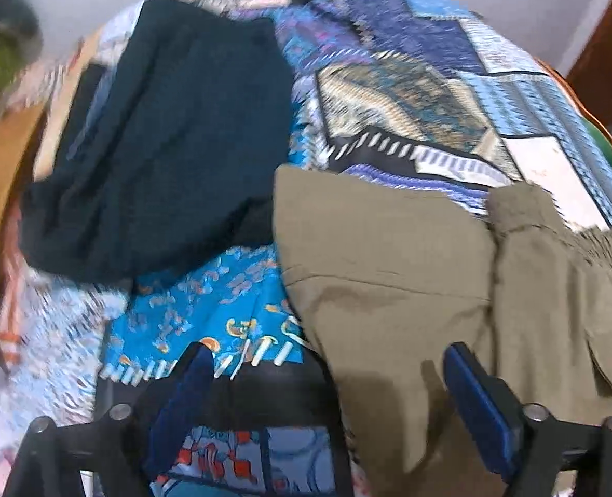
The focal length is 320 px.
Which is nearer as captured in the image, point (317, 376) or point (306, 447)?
point (306, 447)

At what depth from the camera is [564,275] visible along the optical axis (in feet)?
0.439

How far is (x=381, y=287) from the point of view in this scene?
0.132m

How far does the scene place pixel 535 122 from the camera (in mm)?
327

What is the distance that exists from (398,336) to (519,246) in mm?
91

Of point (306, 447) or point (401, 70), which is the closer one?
point (306, 447)

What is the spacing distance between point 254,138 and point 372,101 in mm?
105

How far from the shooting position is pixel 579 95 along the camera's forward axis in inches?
53.32

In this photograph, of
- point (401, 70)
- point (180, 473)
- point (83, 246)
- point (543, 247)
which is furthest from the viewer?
point (401, 70)

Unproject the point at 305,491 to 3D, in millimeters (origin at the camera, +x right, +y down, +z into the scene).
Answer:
(-2, 93, 96)

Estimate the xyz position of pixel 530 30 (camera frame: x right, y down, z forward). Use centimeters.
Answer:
(131.2, -134.8, 121.4)

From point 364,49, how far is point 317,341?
0.365 meters

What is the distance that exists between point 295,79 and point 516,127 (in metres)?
0.286

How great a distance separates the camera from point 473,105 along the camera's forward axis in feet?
1.128

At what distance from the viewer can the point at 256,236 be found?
22.0cm

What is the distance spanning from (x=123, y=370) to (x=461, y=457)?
22.3 centimetres

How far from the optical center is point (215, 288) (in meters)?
0.202

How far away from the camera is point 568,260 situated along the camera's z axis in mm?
139

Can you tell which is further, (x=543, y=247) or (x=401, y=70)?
(x=401, y=70)

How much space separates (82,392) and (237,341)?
0.525 feet

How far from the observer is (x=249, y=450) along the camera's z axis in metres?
0.111

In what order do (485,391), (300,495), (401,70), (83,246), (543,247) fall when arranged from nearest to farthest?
(485,391) → (300,495) → (543,247) → (83,246) → (401,70)

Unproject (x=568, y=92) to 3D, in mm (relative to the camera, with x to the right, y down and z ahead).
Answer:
(429, -271, 348)
